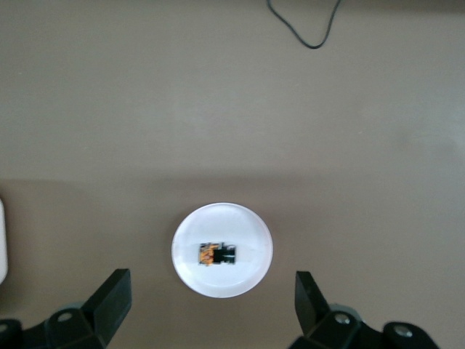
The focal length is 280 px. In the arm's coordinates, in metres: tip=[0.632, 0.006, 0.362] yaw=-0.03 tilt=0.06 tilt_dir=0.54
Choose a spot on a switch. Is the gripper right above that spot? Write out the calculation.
Switch: pixel (217, 253)
Going straight down, the gripper lands at: (217, 191)
Gap right in the image ≈ -0.002 m
Gap up in the image ≈ -0.111 m
Image right, in the arm's axes = (cos(yaw), sin(yaw)) = (cos(-0.03), sin(-0.03)) = (1.000, -0.030)
Image up, in the arm's axes = (-sin(yaw), cos(yaw)) = (0.030, 1.000)
Move = gap right × image right + gap up × image up = -0.002 × (1.000, -0.030) + (-0.111) × (0.030, 1.000) = (-0.005, -0.111) m
New position = tip + move = (0.632, 0.006) + (-0.005, -0.111) = (0.627, -0.105) m
Distance to move = √((-0.005)² + (-0.111)²) = 0.111 m
Lined up (within 0.02 m)? 0.111 ≥ 0.02, so no
